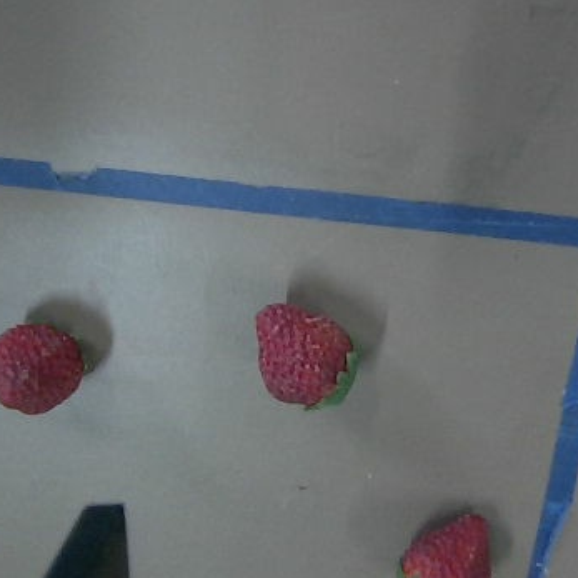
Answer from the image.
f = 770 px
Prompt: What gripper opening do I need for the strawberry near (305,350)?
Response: 3.1 cm.

